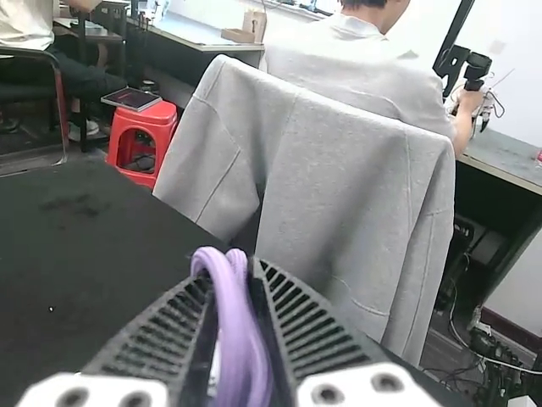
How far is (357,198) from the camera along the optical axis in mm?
602

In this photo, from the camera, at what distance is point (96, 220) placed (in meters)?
0.578

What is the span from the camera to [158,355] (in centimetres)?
9.3

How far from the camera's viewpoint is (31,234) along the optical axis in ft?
1.730

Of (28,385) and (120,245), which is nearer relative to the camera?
(28,385)

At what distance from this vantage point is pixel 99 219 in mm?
581

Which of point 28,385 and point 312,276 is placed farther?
point 312,276

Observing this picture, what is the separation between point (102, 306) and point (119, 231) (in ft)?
0.457

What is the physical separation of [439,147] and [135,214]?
1.535ft

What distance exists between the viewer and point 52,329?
41.9cm

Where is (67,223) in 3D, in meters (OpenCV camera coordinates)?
(-0.287, 0.033, 0.559)

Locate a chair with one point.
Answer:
(321, 186)

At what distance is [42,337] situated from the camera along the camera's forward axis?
1.347 ft

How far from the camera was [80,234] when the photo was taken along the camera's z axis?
54.7 centimetres

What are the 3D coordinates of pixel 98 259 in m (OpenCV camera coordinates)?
(-0.223, 0.080, 0.515)

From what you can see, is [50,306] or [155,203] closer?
[50,306]

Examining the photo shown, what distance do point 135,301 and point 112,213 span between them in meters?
0.181

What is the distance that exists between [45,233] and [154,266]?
0.160m
